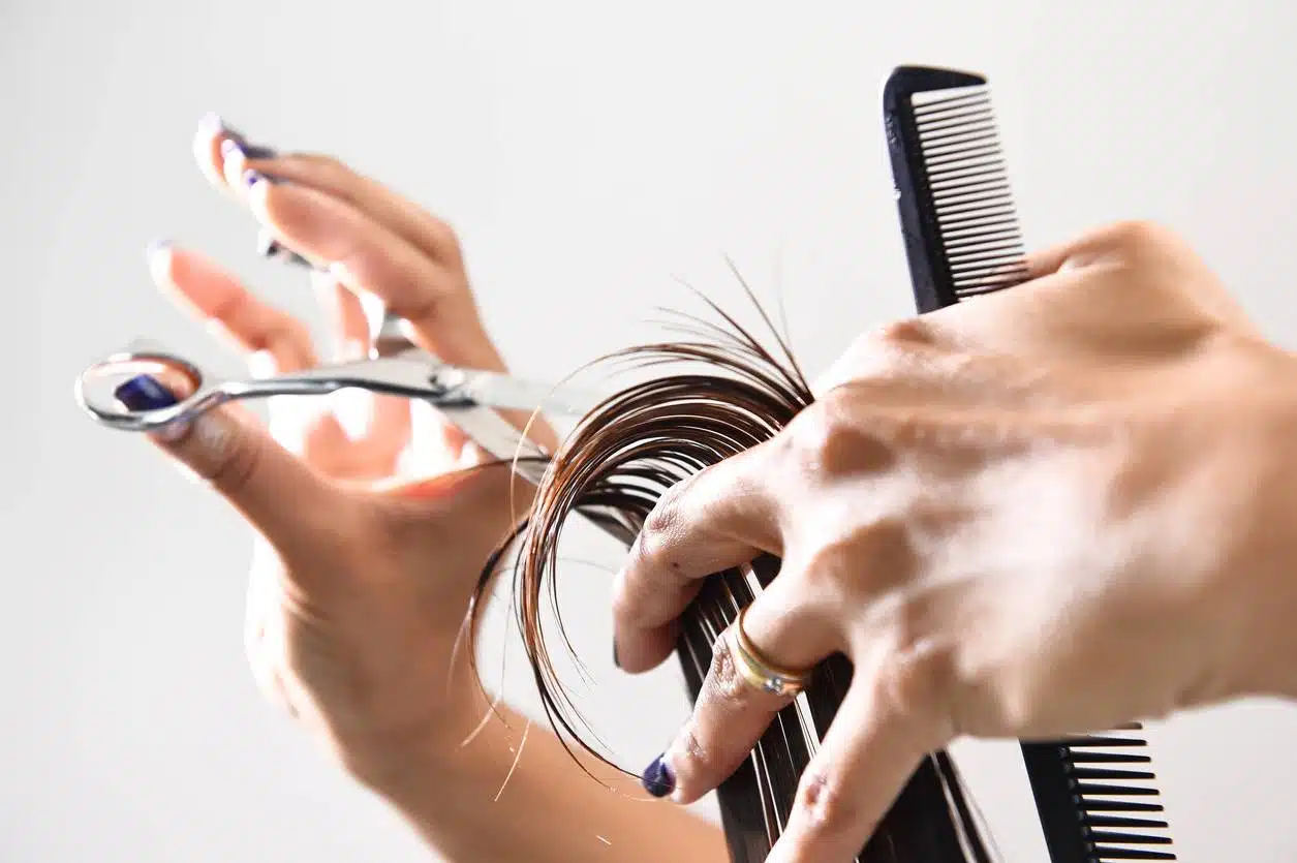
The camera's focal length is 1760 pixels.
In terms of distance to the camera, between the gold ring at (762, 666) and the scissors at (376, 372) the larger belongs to the scissors.
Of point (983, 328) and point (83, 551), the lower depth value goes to point (983, 328).
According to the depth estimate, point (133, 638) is 24 inches from the camera.
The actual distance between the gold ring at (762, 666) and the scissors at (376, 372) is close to 6 inches.
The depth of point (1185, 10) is 25 inches.
